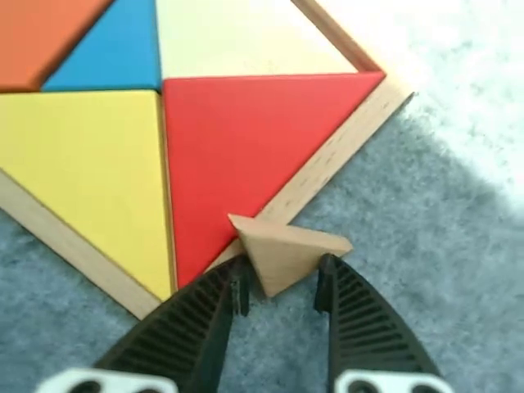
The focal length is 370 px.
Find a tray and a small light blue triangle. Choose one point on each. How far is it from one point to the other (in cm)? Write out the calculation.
Tray: pixel (349, 143), depth: about 12.0 cm
Small light blue triangle: pixel (115, 54), depth: about 11.2 cm
Offset in the image plane: about 7.7 cm
Depth offset = 12.0 - 11.2 = 0.8 cm
Total distance = sqrt(offset in the image plane^2 + depth offset^2) = sqrt(7.7^2 + 0.8^2) = 7.7 cm
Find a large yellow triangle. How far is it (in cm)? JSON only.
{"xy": [82, 164], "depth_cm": 11.5}
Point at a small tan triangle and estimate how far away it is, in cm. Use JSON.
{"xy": [286, 250], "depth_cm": 11.4}
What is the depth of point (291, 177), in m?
0.12
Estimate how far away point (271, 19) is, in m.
0.12
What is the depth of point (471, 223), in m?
0.13
